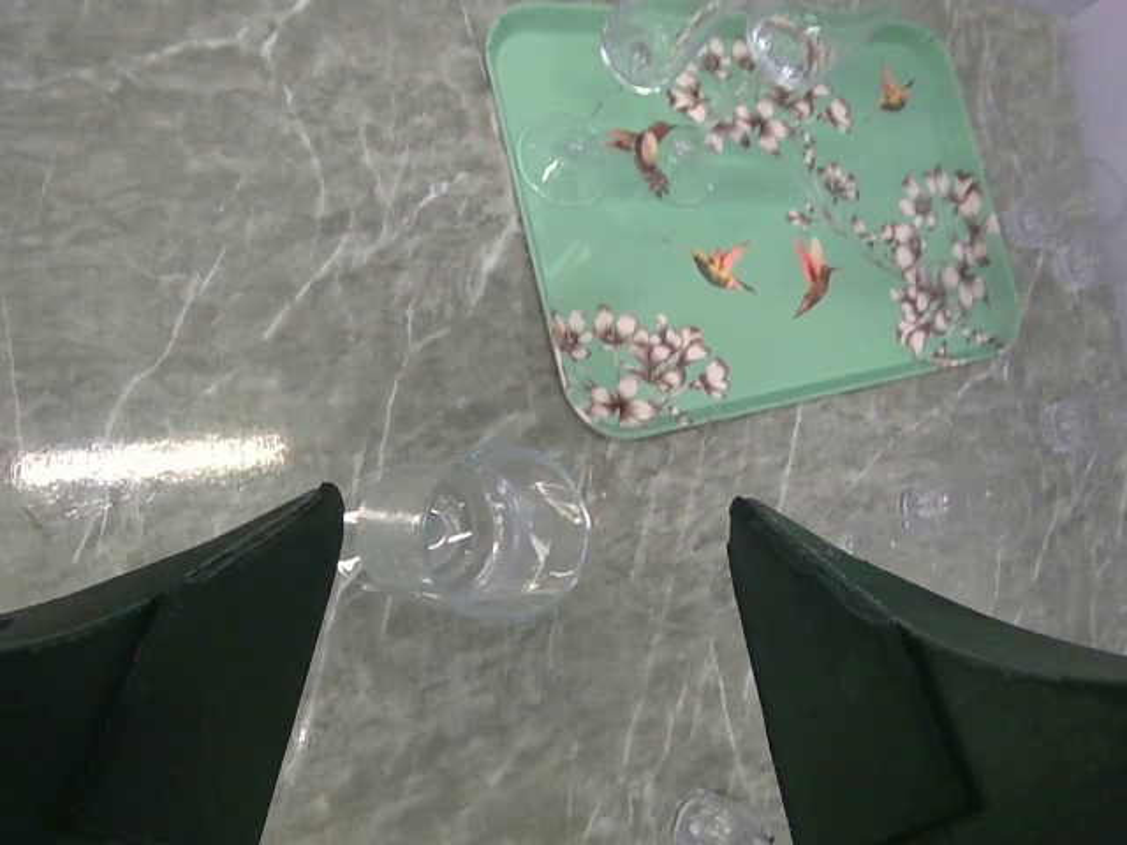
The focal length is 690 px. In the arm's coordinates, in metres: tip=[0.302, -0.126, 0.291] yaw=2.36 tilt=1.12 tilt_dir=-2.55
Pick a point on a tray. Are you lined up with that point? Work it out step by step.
Tray: at (662, 351)
Going straight down, the gripper lands at: (374, 541)
Gap right in the image ≈ 0.187 m
Gap up in the image ≈ 0.136 m
Image right, in the arm's axes = (cos(yaw), sin(yaw)) = (cos(2.36), sin(2.36)) = (-0.710, 0.704)
Image up, in the arm's axes = (-sin(yaw), cos(yaw)) = (-0.704, -0.710)
Move = gap right × image right + gap up × image up = 0.187 × (-0.710, 0.704) + 0.136 × (-0.704, -0.710) = (-0.229, 0.035) m
Target = tip + move = (0.302, -0.126) + (-0.229, 0.035) = (0.073, -0.091) m
Distance to move = √((-0.229)² + 0.035²) = 0.232 m
Lined up (within 0.02 m)? 0.232 ≥ 0.02, so no
